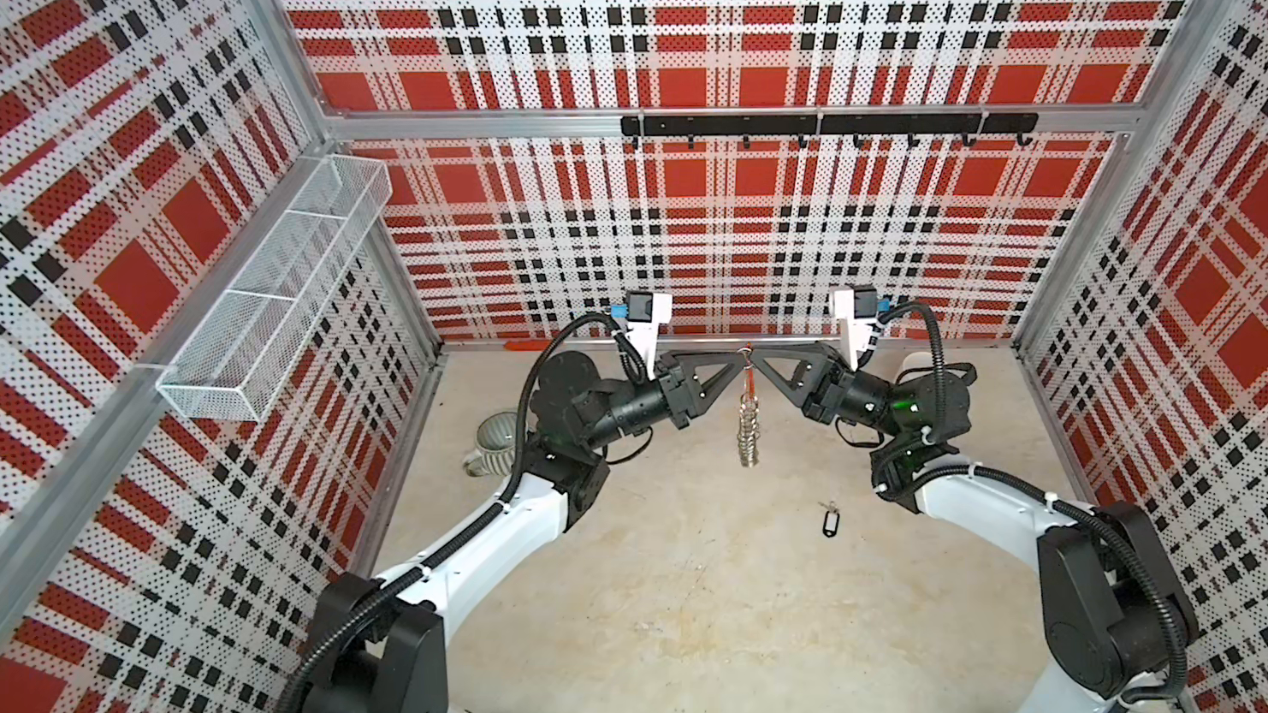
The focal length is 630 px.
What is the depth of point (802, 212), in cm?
108.3
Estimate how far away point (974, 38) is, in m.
0.852
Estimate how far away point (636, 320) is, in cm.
65.6
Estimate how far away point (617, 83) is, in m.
0.896
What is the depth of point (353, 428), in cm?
103.3
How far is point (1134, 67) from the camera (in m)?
0.882
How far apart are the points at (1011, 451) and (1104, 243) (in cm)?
37.9
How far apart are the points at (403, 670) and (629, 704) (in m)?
0.462
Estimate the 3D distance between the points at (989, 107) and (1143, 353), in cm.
43.7
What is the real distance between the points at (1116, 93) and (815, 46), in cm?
44.9
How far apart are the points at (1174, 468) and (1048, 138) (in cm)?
52.4
